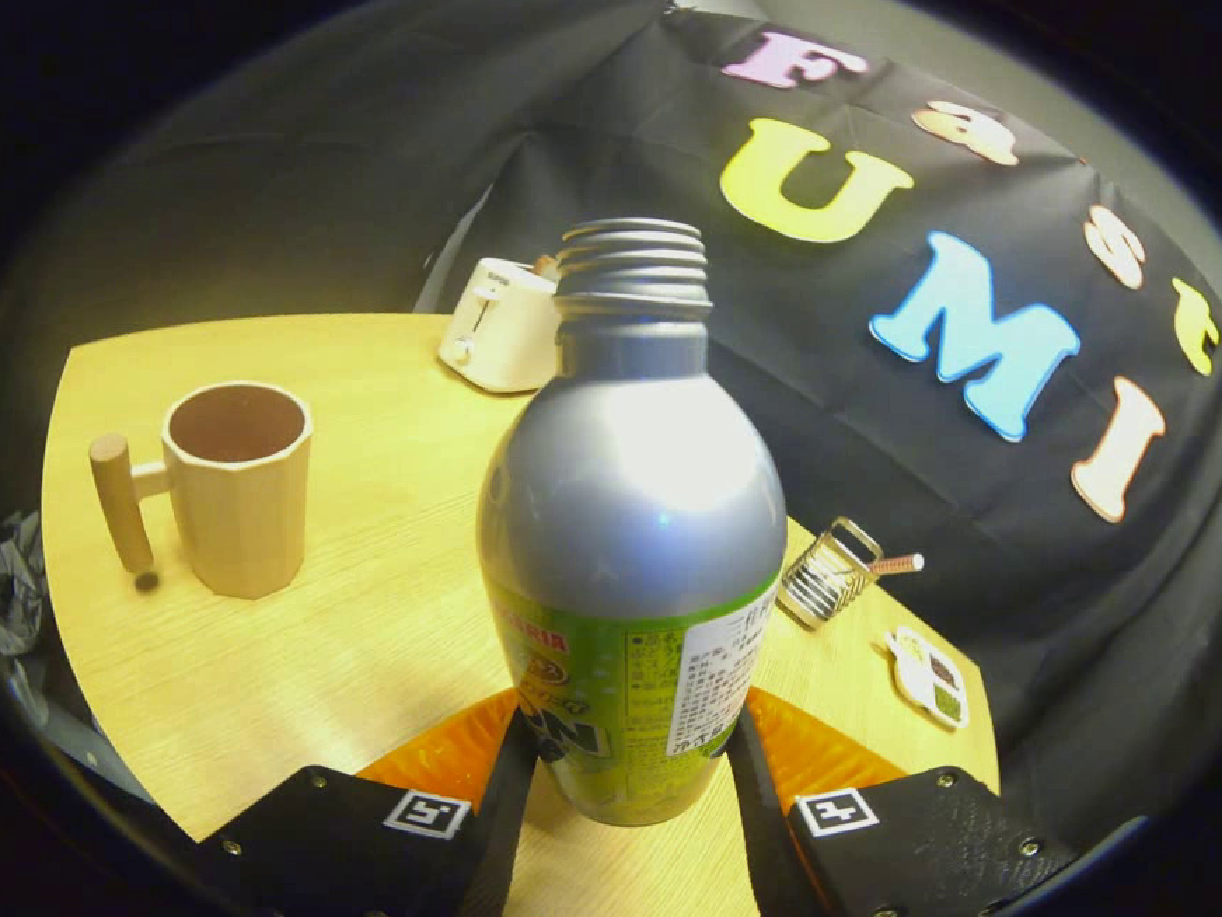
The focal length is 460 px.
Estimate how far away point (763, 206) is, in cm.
61.4
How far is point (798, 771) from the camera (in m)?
0.087
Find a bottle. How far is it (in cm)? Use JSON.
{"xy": [629, 504], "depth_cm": 6.8}
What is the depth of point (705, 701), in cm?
9.1
